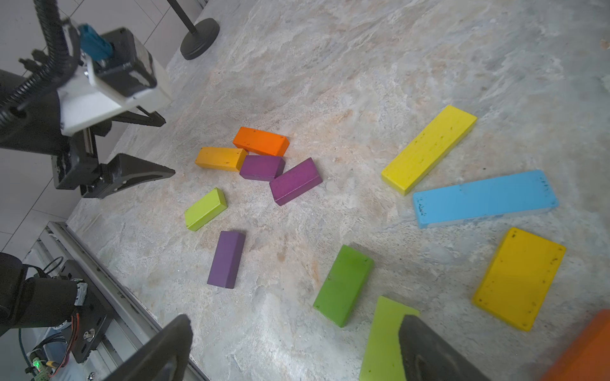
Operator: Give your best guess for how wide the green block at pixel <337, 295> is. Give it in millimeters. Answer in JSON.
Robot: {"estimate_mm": 30}
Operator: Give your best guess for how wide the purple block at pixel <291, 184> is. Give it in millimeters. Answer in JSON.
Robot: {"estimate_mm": 32}
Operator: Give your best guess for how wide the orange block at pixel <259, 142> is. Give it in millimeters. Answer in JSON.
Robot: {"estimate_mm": 34}
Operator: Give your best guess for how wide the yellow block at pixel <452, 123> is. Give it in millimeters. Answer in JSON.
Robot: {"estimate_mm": 30}
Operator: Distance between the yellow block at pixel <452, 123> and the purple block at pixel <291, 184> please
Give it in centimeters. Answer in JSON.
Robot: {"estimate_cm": 17.1}
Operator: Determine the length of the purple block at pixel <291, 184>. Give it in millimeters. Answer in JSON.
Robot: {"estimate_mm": 60}
